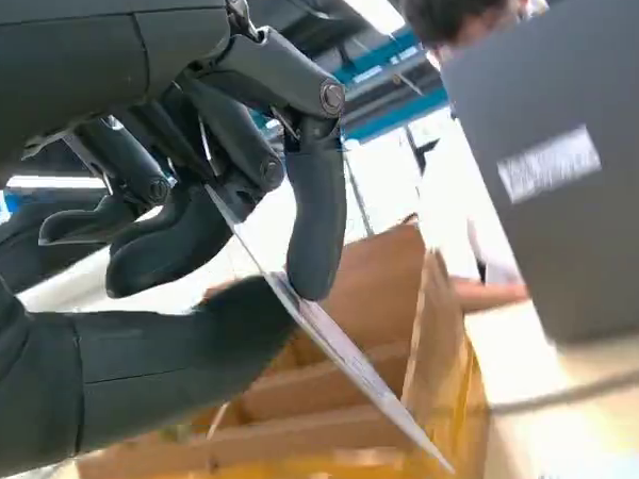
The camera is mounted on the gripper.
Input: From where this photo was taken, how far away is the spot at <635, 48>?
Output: 30.9 cm
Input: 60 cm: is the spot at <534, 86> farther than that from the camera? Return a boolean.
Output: false
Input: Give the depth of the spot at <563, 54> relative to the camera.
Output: 32.3 cm
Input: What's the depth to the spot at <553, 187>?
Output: 35.0 cm
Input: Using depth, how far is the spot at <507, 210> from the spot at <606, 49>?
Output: 12.7 cm
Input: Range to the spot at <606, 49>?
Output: 31.4 cm
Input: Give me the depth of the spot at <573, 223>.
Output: 35.1 cm
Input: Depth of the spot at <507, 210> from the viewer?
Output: 36.5 cm
